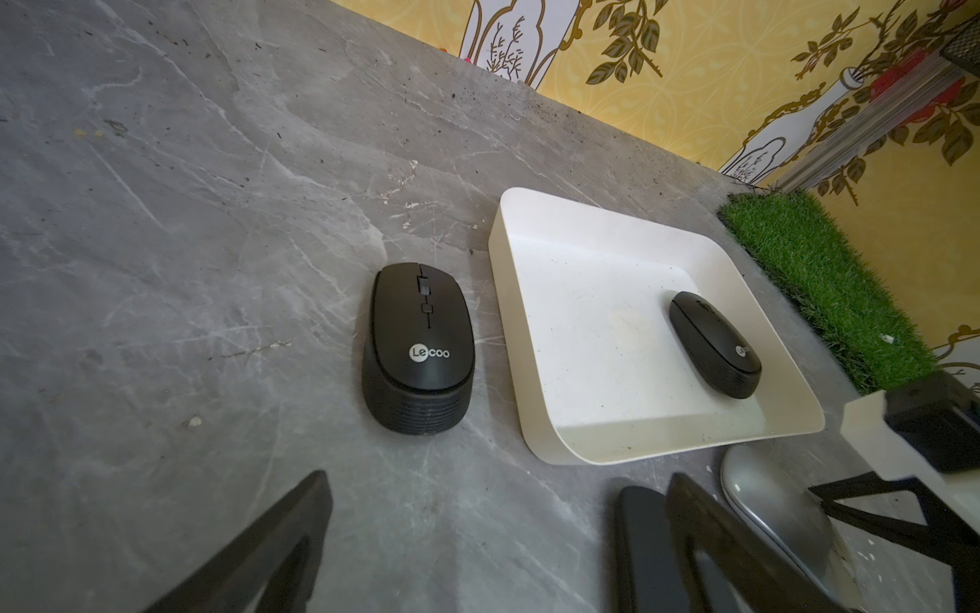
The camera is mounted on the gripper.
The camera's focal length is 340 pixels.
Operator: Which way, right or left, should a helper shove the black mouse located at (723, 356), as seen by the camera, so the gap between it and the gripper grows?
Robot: Right.
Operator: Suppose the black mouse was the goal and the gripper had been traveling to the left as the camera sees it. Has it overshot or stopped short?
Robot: Overshot.
